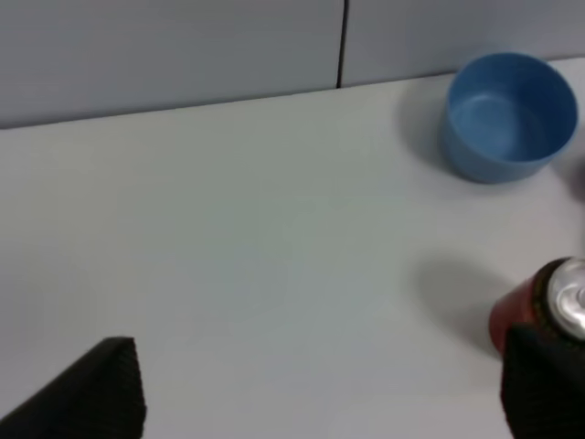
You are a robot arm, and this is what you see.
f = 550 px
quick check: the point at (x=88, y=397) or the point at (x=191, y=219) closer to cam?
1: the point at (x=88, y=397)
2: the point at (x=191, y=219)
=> 1: the point at (x=88, y=397)
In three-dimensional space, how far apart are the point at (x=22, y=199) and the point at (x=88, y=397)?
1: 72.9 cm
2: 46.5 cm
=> 2: 46.5 cm
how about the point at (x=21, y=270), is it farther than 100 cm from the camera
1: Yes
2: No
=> 2: No
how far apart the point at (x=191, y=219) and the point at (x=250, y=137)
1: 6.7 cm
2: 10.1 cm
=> 2: 10.1 cm
